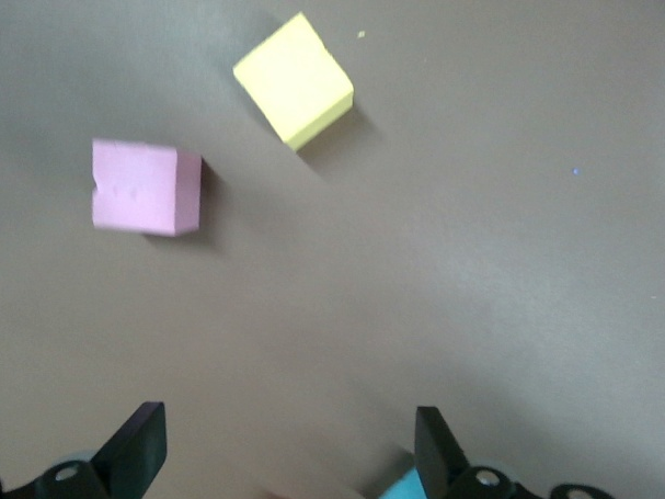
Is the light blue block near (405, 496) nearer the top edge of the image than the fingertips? No.
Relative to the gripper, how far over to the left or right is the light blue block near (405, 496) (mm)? Looks like 88 millimetres to the right.
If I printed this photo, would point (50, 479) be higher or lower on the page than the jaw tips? Point (50, 479) is lower in the photo.
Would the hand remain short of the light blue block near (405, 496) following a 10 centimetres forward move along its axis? Yes
